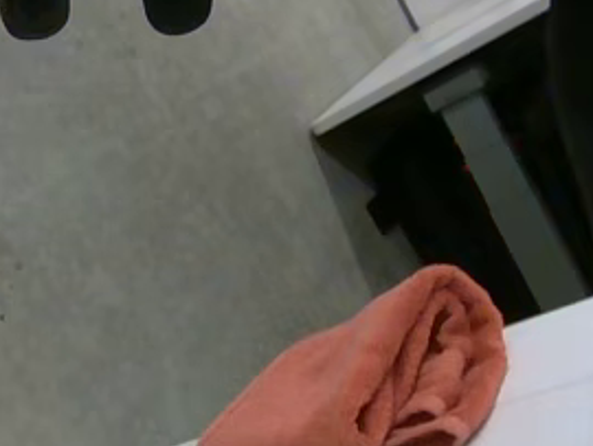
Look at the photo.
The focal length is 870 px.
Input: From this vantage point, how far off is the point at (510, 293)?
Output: 74.3 in.
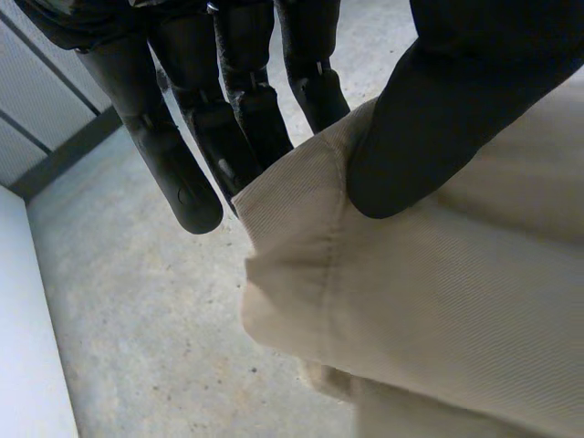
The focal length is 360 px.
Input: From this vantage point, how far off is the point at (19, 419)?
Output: 22.1 in.
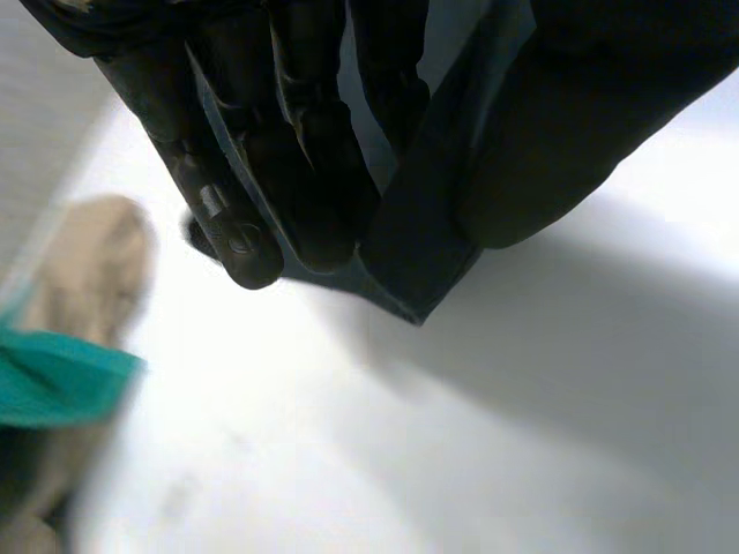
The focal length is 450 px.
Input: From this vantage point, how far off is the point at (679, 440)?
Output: 5.6 in.
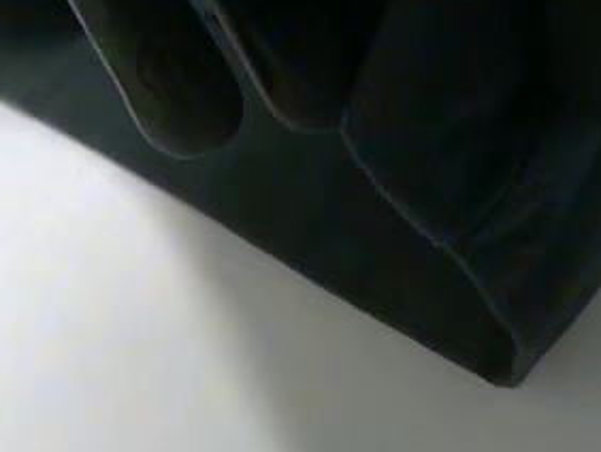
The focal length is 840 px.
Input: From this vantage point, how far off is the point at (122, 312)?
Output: 7.6 in.
